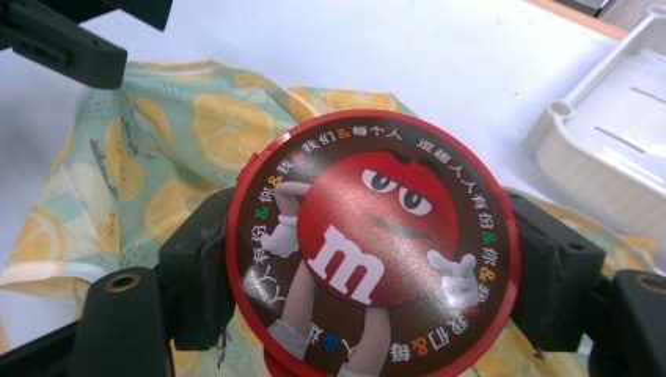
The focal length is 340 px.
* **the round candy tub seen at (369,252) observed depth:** 73 mm.
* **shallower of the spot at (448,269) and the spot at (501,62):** The spot at (448,269).
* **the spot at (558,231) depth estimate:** 73 mm.
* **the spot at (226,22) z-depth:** 345 mm.
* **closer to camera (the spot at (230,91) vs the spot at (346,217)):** The spot at (346,217).
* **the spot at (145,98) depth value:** 190 mm.
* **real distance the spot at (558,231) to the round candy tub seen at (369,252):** 41 mm.
